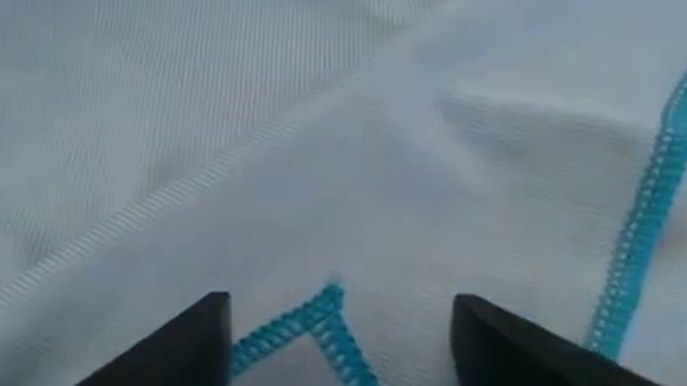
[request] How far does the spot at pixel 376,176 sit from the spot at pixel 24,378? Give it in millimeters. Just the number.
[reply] 96
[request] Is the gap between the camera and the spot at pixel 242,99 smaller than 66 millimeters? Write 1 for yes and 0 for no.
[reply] 0
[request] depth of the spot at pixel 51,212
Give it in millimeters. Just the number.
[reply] 131
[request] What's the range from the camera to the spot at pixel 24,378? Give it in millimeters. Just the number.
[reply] 114
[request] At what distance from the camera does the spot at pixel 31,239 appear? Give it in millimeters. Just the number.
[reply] 127
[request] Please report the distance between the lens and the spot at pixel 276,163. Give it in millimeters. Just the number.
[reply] 136
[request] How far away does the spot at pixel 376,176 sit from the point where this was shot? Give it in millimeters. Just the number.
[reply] 140
